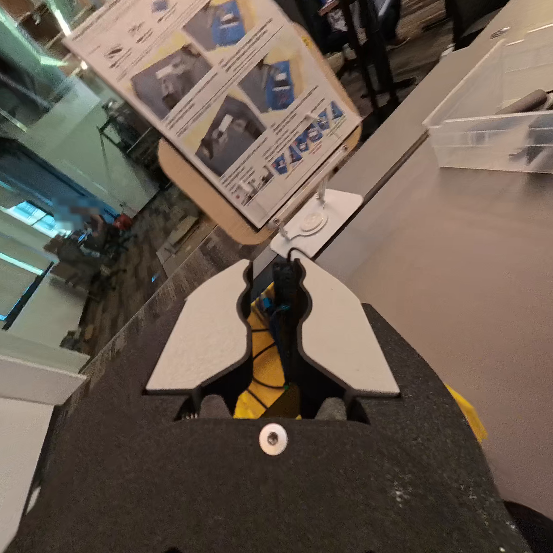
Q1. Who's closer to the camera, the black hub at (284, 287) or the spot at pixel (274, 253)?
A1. the black hub at (284, 287)

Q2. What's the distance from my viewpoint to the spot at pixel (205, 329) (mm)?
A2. 80 mm

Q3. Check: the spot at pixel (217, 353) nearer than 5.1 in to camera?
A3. yes

